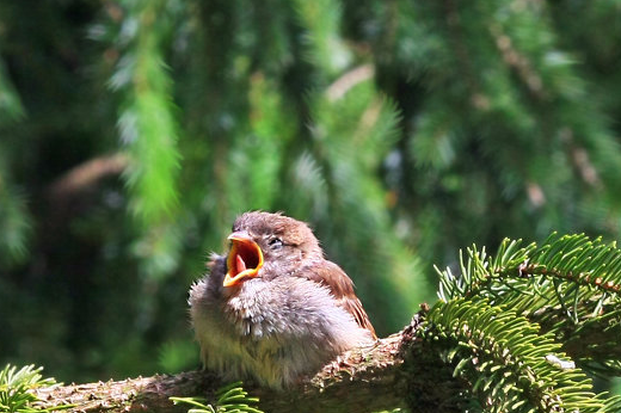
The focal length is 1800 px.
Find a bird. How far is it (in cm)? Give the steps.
Location: (275, 304)
Endpoints: (210, 257), (339, 355)
Size in the image = √((339 - 210)² + (355 - 257)²) = 162 px
Actual size ≈ 6.8 cm
Distance from the camera = focal length · actual size / size in the image = 1800 · 6.8 / 162 = 75.6 cm
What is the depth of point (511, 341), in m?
0.61
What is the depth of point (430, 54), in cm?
109.5
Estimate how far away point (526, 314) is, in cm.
63.3
